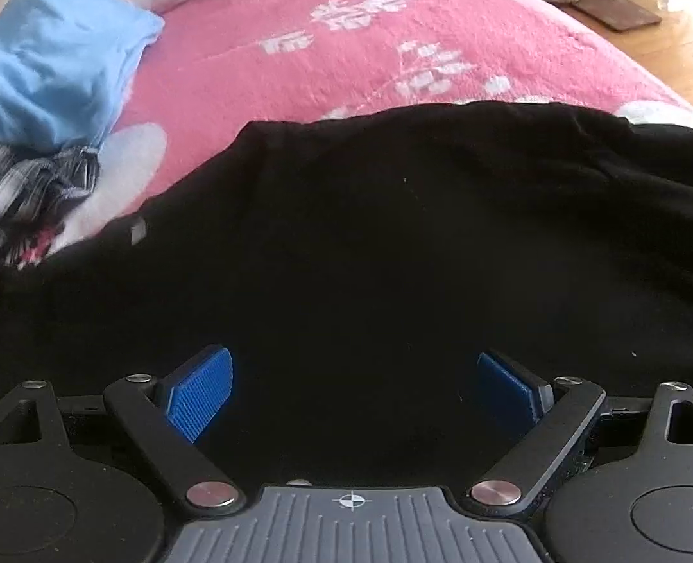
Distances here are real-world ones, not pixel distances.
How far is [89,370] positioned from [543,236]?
8.41 inches

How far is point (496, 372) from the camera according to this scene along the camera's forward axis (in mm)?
121

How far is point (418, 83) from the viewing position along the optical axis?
279 millimetres

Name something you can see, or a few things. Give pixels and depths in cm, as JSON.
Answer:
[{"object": "shirt", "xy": [417, 257], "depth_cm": 20.3}]

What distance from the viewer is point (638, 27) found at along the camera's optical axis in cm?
118.8

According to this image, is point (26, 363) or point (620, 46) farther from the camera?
point (620, 46)

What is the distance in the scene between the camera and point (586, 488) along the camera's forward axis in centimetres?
6.2

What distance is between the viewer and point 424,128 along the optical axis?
0.240 metres

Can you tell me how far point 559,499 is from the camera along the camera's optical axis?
0.200ft

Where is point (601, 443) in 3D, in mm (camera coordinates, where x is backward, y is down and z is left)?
(-87, 35, -53)

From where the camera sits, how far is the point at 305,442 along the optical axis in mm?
168

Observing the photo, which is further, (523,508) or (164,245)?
(164,245)

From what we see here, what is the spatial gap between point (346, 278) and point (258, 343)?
0.150ft

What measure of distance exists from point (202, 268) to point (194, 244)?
1.7 centimetres

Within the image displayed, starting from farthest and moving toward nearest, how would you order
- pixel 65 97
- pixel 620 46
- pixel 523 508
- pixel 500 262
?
pixel 620 46 > pixel 65 97 > pixel 500 262 > pixel 523 508

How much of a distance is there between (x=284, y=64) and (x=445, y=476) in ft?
0.946

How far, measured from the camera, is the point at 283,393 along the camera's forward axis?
0.180 m

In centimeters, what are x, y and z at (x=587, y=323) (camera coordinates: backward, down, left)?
(-17.1, 1.8, -9.3)
